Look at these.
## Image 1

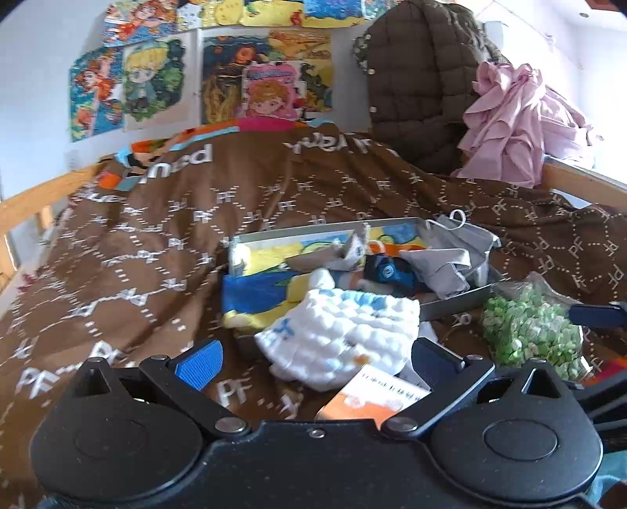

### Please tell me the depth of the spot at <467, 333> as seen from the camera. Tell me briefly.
Approximately 30.9 centimetres.

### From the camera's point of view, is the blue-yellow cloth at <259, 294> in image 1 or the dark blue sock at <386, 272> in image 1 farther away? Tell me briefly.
The blue-yellow cloth, by depth.

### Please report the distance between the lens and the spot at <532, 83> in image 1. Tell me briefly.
About 49.4 centimetres.

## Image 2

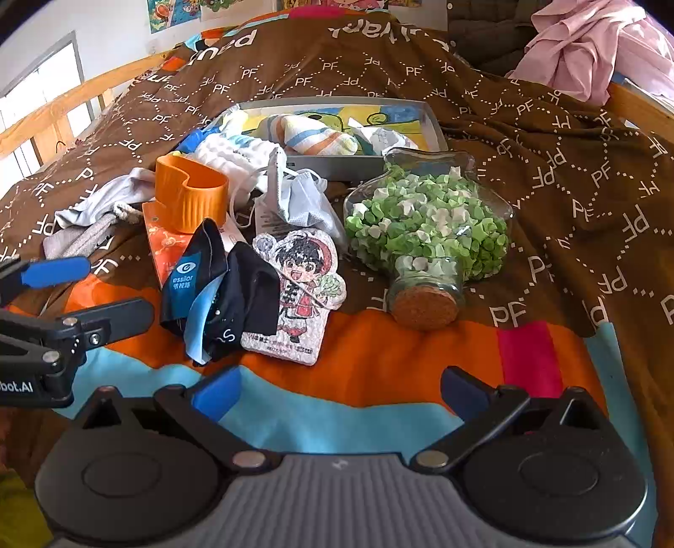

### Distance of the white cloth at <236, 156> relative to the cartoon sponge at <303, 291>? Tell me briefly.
Estimated: 17.1 centimetres.

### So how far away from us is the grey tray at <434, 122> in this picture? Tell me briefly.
About 39.6 centimetres.

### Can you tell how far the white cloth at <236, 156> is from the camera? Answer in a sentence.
Its depth is about 27.9 centimetres.

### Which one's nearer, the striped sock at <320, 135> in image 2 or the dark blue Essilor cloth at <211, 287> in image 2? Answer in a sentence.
The nearer one is the dark blue Essilor cloth.

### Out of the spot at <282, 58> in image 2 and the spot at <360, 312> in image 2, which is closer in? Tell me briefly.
Closer: the spot at <360, 312> in image 2

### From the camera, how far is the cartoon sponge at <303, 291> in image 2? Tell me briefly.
About 21.1 centimetres.

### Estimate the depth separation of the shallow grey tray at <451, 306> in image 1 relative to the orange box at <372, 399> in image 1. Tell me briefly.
Approximately 12.9 centimetres.

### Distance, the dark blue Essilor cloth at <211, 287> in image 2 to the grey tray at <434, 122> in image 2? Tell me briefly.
Around 39.3 centimetres.

